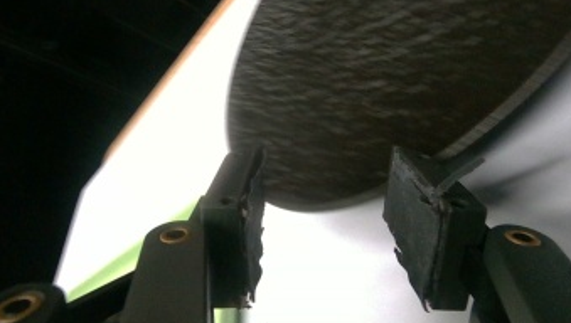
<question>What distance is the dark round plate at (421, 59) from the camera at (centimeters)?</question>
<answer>14.1cm.</answer>
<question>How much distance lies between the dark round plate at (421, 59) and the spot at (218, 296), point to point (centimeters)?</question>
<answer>11.4cm.</answer>
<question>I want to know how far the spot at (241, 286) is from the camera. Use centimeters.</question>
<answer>8.0cm.</answer>
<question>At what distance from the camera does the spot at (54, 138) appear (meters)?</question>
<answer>1.339m.</answer>
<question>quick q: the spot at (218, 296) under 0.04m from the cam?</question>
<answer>No.</answer>
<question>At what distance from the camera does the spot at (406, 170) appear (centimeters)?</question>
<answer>9.1cm.</answer>
